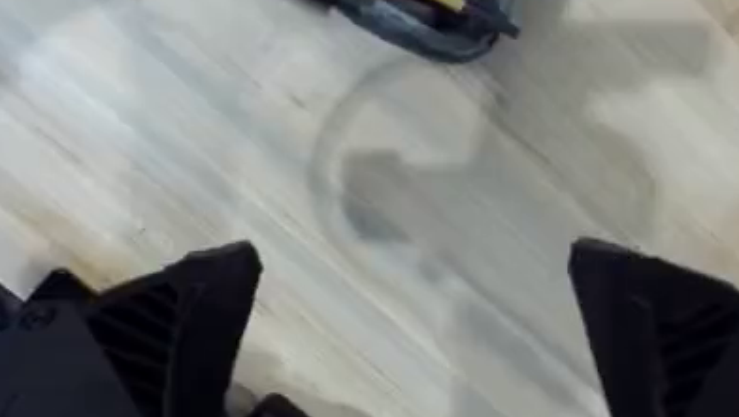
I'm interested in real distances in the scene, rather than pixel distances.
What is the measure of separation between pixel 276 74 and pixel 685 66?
255mm

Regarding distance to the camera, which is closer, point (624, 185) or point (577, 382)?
point (624, 185)

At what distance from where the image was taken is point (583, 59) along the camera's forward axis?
1.378 feet

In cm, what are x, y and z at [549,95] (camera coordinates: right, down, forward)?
(11.3, -7.1, 42.8)

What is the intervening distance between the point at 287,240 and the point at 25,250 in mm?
183

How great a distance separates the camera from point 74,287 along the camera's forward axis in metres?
0.49

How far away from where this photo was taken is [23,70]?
45.7 centimetres

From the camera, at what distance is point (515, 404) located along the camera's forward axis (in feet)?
1.60

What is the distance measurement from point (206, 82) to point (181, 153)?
0.166 ft

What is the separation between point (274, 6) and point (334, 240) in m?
0.15

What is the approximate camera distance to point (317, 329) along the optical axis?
0.49m

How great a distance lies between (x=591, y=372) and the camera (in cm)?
47.5

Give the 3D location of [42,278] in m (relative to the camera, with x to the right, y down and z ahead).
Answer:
(-0.227, 0.049, 0.495)

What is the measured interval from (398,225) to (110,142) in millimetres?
197

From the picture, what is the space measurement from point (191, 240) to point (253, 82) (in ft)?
0.39

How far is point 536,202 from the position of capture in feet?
1.47

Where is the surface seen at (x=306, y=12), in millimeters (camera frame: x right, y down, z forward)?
(-39, -121, 430)

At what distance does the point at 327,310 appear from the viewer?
481mm

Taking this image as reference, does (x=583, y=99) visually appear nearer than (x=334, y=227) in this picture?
Yes

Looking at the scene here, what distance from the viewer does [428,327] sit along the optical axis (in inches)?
18.78

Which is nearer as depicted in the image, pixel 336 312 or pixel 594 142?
pixel 594 142
